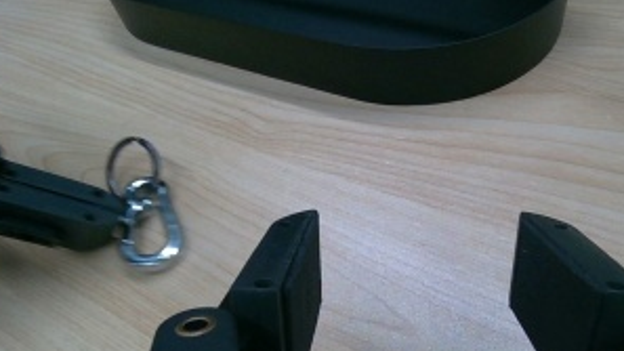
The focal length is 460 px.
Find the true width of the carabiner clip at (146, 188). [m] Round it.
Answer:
0.02 m
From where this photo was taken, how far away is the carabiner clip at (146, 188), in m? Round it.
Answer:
0.20 m
